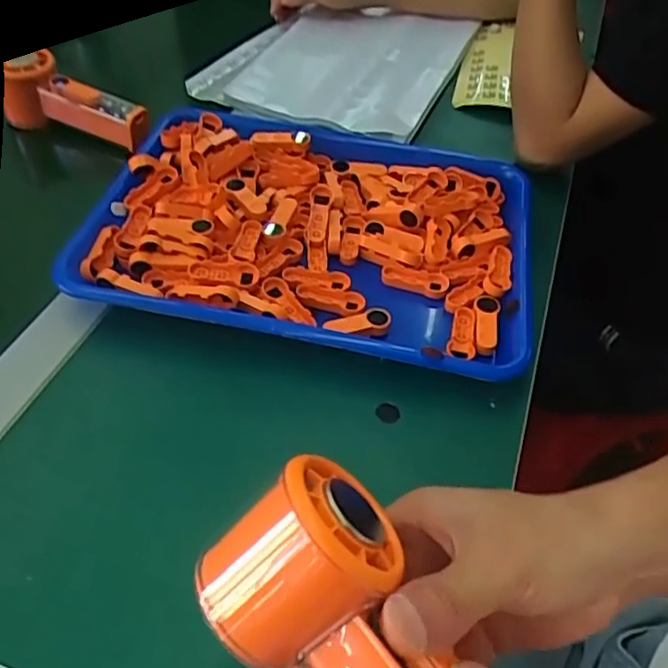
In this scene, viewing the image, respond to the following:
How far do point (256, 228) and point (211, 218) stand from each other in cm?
3.5

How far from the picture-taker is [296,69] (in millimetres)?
723

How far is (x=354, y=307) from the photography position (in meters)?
0.456

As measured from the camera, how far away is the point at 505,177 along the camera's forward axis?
55.4 centimetres

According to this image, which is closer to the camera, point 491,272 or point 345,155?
point 491,272

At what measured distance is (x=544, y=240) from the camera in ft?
2.111

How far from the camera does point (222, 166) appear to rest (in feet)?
1.694

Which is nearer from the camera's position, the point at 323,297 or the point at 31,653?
the point at 31,653

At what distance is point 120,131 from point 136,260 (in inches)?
6.17

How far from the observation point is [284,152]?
0.539 metres

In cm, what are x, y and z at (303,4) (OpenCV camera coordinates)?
(-3.1, -33.2, 64.6)

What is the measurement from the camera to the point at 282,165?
1.734 ft

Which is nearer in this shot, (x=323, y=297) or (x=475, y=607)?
(x=475, y=607)

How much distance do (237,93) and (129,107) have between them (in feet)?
0.331

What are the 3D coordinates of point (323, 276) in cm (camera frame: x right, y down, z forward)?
(-0.8, -4.3, 47.4)

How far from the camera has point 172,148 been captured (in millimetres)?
523

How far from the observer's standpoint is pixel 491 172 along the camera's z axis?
1.847 feet

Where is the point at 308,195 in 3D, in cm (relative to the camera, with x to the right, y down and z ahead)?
(-2.0, -11.1, 51.4)

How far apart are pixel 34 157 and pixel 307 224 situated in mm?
290

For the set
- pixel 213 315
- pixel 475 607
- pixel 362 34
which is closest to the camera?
pixel 475 607

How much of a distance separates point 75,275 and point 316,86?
16.54 inches

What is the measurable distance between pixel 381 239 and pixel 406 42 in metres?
0.351

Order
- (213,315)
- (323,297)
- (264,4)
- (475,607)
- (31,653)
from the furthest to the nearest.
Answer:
(264,4) → (323,297) → (213,315) → (31,653) → (475,607)
